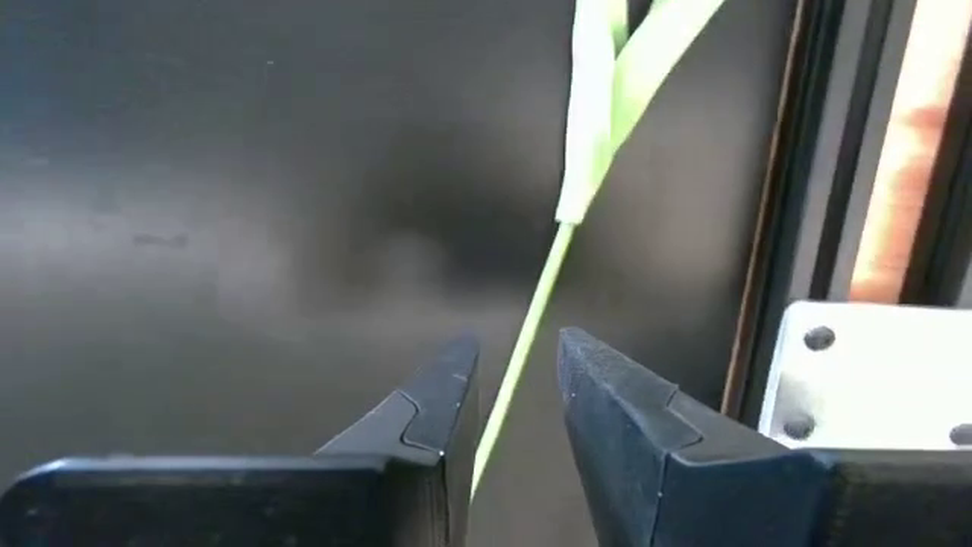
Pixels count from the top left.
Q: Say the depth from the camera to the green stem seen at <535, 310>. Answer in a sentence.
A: The green stem seen at <535, 310> is at a depth of 16.9 cm.
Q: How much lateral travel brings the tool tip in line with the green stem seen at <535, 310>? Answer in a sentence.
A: To line the gripper up with the green stem seen at <535, 310>, it needs to move 0.7 cm right.
